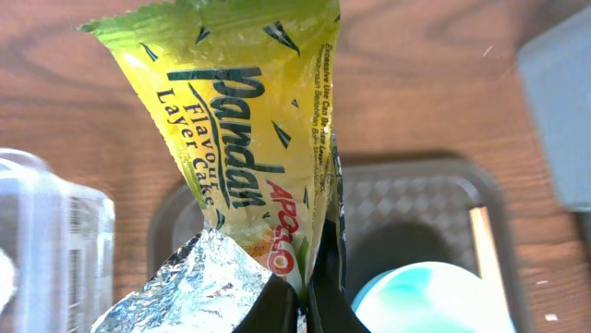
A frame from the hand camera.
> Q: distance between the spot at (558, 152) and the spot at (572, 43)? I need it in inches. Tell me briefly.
The real-world distance between the spot at (558, 152) and the spot at (572, 43) is approximately 3.8 in.
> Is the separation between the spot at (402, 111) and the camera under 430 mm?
yes
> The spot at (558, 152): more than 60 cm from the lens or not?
no
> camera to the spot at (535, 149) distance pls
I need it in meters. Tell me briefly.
The spot at (535, 149) lies at roughly 0.297 m from the camera.
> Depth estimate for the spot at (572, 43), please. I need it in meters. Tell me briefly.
The camera is separated from the spot at (572, 43) by 0.260 m.
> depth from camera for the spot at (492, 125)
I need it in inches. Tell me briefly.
Along the camera's viewing axis, the spot at (492, 125) is 11.7 in out.
